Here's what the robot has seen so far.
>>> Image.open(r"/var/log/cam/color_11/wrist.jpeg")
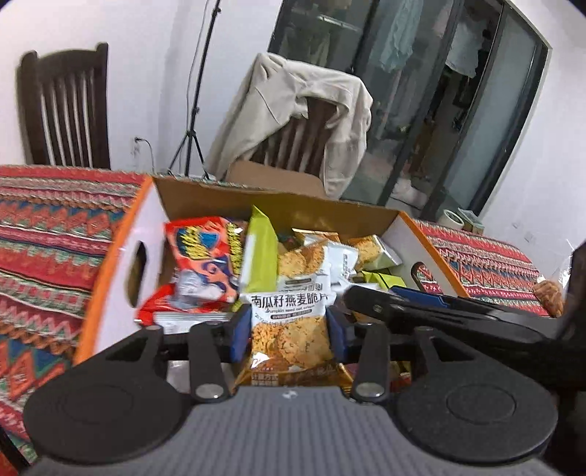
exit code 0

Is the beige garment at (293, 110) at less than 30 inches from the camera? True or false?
false

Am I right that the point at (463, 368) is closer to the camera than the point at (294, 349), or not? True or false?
true

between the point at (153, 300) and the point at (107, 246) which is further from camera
The point at (107, 246) is further away.

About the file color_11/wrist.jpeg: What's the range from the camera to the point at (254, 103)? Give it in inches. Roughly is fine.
Estimated at 35 inches.

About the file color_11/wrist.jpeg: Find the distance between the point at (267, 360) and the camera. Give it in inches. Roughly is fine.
It's about 5 inches away.

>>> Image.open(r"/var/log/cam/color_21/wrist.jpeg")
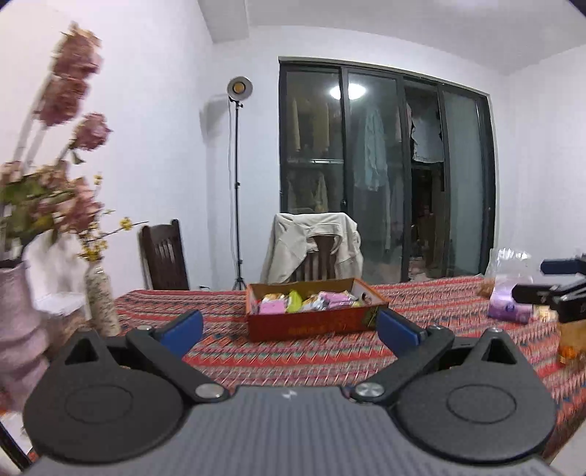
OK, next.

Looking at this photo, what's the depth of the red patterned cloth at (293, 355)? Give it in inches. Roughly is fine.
The depth is 20 inches.

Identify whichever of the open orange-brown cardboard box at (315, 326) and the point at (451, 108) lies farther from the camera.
The point at (451, 108) is the more distant one.

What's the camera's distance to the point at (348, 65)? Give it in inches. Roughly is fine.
Depth: 81 inches.

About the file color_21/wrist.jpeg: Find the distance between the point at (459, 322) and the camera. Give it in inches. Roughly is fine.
The depth is 23 inches.

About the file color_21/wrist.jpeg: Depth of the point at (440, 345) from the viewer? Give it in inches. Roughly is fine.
Somewhere near 3 inches.

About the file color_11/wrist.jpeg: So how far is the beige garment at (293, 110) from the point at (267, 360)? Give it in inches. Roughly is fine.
They're about 39 inches apart.

